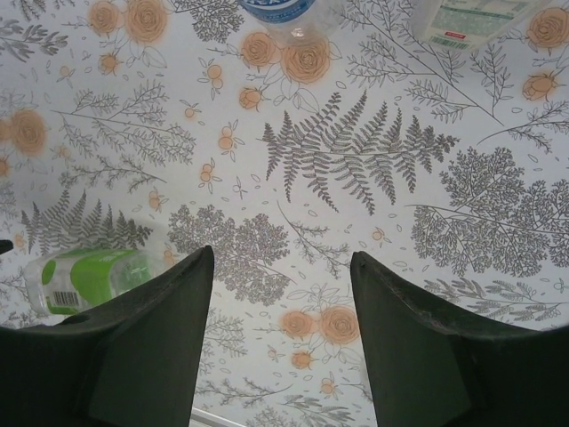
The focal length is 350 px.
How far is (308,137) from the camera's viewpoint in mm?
296

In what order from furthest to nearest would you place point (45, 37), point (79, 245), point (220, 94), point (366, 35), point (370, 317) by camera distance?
point (79, 245), point (45, 37), point (220, 94), point (366, 35), point (370, 317)

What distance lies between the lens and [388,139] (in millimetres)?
284

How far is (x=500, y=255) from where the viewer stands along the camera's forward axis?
0.28 meters

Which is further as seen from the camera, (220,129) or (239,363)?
(239,363)

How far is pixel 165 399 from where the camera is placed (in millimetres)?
90

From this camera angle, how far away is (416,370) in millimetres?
75

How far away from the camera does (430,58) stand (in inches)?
10.43

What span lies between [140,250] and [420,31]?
12.21 inches

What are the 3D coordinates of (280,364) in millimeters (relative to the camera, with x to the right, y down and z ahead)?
(-6, 152, 349)

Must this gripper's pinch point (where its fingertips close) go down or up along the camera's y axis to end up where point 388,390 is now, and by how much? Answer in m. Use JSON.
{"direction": "down", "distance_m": 0.029}

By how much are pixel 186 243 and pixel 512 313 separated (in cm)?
29.8

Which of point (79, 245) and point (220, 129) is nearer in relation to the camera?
point (220, 129)

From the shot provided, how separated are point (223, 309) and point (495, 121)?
290 mm

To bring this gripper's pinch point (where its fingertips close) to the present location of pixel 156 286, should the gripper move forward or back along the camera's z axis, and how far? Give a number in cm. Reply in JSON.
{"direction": "back", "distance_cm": 5.0}

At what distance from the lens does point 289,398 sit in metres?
0.35

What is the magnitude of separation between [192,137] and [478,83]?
0.785 ft

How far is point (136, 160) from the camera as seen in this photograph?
0.33 meters

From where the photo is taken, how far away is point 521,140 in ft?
0.87

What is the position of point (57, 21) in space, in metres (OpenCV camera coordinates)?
(-0.212, -0.176, 0.321)

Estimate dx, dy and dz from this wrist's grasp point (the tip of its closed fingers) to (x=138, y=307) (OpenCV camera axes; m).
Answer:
(-0.034, 0.004, -0.065)

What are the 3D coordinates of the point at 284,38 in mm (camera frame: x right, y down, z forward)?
(-2, -129, 259)

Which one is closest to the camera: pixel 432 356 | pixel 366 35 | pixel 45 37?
pixel 432 356

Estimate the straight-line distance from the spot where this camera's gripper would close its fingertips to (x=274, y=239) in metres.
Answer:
0.17

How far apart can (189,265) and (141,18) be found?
0.919 ft

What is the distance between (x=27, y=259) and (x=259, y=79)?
32.9 cm

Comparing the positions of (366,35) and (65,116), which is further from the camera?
(65,116)
